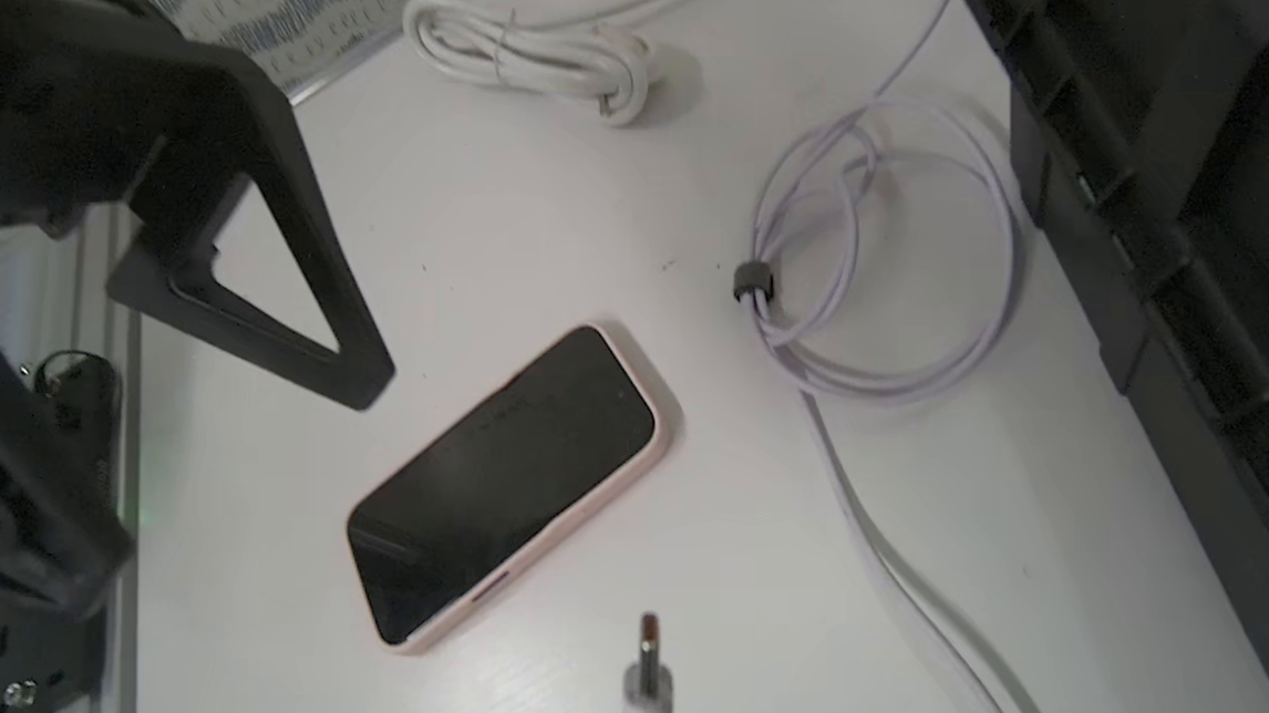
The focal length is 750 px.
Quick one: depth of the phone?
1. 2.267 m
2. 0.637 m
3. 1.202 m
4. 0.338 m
4. 0.338 m
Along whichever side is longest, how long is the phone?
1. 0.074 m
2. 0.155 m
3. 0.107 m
2. 0.155 m
